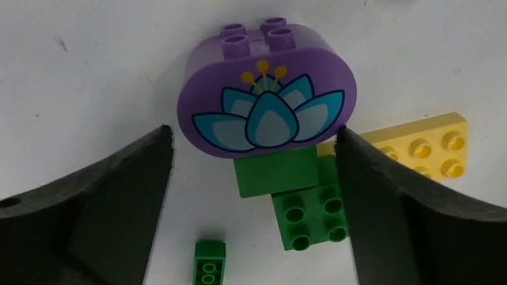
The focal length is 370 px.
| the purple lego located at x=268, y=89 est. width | 0.059 m |
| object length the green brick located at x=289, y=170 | 0.031 m |
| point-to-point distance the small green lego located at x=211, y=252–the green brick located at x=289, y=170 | 0.077 m |
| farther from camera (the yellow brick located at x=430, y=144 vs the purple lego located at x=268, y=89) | the yellow brick |
